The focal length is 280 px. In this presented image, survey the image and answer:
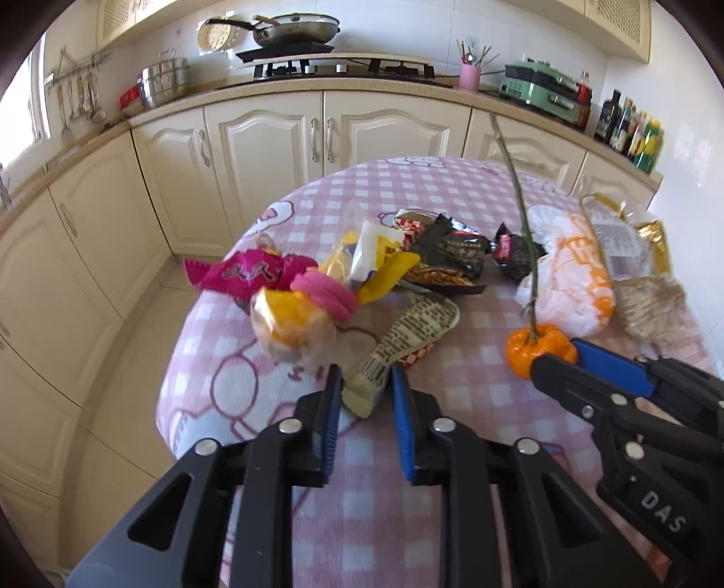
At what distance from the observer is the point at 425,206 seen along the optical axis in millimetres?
249

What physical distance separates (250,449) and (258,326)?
47mm

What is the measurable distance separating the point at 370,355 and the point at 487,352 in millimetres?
68

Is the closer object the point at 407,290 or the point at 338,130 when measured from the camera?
the point at 407,290

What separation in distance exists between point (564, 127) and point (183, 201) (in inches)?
55.43

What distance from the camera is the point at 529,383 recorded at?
0.436 feet

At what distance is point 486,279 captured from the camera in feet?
0.61

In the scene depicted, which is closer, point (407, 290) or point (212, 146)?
point (407, 290)

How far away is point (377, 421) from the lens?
119 millimetres

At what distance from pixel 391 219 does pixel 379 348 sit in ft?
0.43

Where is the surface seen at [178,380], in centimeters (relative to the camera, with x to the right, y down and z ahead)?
(-10.3, 4.4, 12.5)

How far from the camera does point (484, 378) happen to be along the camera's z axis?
5.33 inches

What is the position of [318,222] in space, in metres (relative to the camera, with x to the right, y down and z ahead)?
(-0.038, -0.065, 0.220)

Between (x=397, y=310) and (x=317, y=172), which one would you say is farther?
(x=317, y=172)

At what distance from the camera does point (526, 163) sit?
672 mm

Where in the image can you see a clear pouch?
(290, 317)

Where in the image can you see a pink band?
(324, 294)

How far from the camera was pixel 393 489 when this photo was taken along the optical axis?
0.10 m

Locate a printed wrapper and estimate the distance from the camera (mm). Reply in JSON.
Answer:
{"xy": [407, 330], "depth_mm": 142}

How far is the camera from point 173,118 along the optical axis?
0.65m
